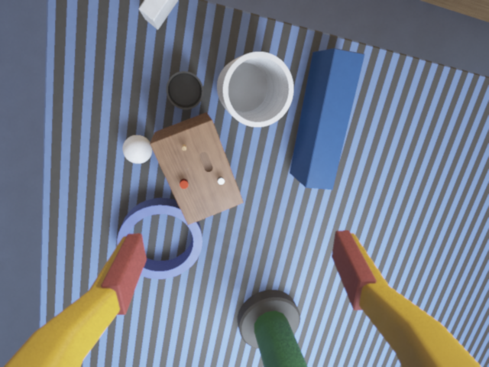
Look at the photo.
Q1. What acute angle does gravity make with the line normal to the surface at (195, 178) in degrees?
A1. 0 degrees

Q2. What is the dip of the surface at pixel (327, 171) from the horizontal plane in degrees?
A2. 0 degrees

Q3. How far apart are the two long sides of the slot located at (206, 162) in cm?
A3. 0.8 cm

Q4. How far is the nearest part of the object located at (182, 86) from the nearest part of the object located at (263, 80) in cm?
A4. 1.5 cm

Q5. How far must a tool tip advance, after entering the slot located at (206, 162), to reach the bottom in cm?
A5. 0.4 cm

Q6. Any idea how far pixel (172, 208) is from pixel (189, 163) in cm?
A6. 7.9 cm

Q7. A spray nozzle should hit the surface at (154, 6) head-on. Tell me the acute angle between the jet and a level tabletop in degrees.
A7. 90 degrees

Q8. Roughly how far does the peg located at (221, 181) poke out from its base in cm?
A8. 0.7 cm

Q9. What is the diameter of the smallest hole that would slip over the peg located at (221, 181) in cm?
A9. 0.6 cm

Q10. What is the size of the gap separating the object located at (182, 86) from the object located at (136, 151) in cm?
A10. 4.8 cm

